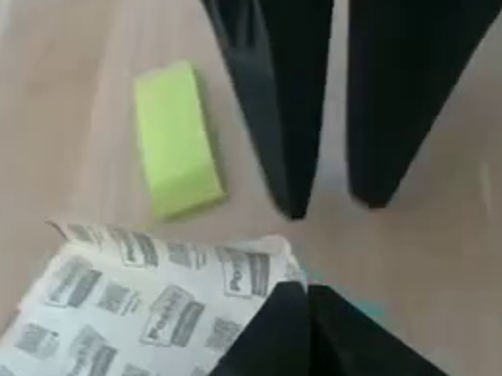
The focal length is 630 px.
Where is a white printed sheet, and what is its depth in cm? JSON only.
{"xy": [255, 282], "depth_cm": 15.0}
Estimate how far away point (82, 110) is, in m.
0.207
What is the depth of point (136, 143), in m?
0.192
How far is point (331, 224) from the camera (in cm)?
15.9
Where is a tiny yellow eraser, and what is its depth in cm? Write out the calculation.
Pixel: (178, 143)
Opposite edges: (139, 149), (208, 132)
Apparent size = sqrt((208 - 139)^2 + (149 - 132)^2) = 71 px
Real size ≈ 2.2 cm
Distance = focal length * real size / apparent size = 630 * 2.2 / 71 = 19.5 cm
